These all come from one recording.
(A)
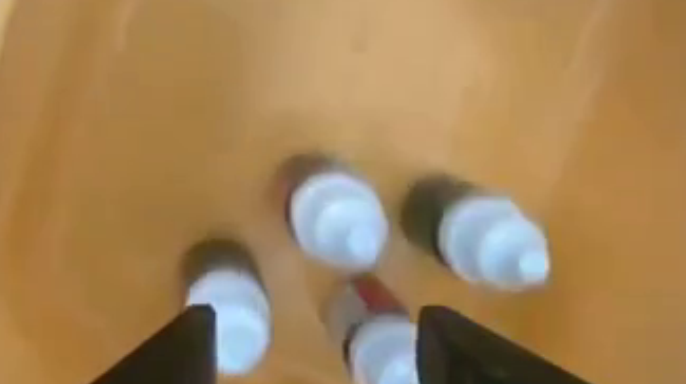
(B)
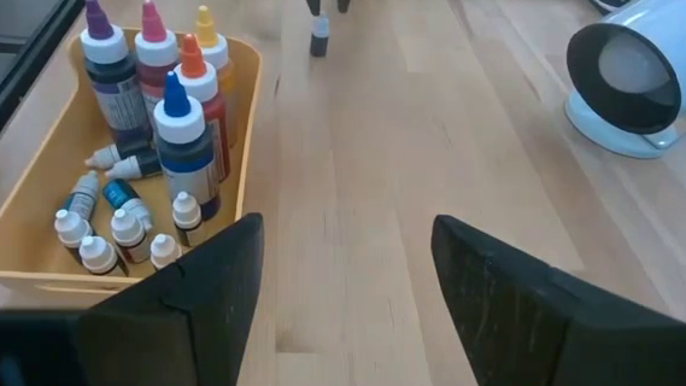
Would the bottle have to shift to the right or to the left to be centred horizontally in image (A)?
Left.
